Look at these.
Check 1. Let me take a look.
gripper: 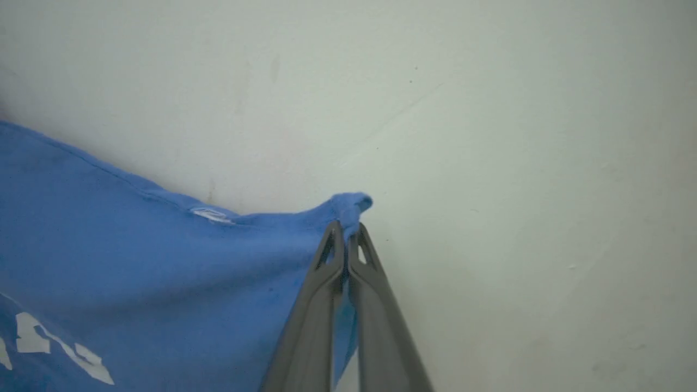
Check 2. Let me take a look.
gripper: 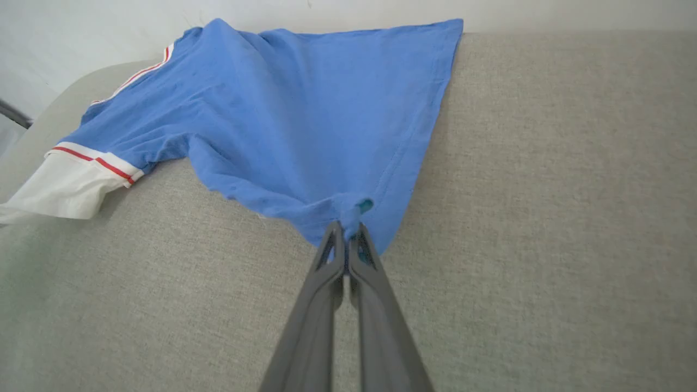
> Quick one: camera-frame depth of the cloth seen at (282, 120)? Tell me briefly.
Approximately 226 mm.
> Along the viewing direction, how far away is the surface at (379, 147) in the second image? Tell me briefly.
Depth: 204 mm.
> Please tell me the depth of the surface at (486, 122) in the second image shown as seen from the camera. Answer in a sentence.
Its depth is about 206 mm.
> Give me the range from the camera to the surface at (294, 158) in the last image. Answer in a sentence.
Its depth is about 205 mm.
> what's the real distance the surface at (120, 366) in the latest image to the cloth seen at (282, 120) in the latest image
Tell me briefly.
Around 221 mm.
